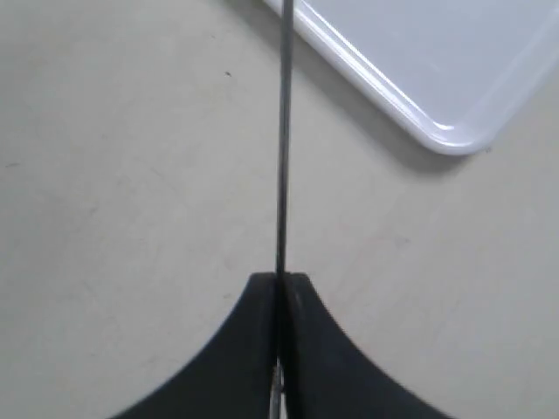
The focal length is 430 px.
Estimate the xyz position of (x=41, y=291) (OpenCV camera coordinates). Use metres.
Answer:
(-0.118, 0.051, 0.217)

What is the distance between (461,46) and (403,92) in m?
0.045

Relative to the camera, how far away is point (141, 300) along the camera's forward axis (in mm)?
222

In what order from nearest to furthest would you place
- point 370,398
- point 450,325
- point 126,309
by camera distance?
point 370,398 → point 126,309 → point 450,325

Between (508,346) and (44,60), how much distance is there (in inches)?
11.64

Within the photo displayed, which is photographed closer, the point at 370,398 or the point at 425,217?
the point at 370,398

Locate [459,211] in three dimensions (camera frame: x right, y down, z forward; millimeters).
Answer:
(103, 12, 246)

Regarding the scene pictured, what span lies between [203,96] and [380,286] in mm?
142

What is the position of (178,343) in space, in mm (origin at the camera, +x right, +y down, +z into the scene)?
(-51, 79, 223)

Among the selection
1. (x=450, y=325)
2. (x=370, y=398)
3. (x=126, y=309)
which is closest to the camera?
(x=370, y=398)

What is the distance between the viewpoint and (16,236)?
217mm

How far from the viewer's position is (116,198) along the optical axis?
0.734ft

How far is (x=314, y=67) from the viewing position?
0.241 m

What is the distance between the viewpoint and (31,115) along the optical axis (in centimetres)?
22.2

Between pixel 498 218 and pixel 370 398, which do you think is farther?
pixel 498 218

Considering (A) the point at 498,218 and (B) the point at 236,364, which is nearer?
(B) the point at 236,364

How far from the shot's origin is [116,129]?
226 millimetres

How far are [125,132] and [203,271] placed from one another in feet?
0.274

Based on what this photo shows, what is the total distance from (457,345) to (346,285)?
7.1cm

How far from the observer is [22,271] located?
0.216 metres

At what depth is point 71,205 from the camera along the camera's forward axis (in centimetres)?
22.1

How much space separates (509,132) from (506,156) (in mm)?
15

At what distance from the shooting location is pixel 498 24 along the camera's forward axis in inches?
10.00
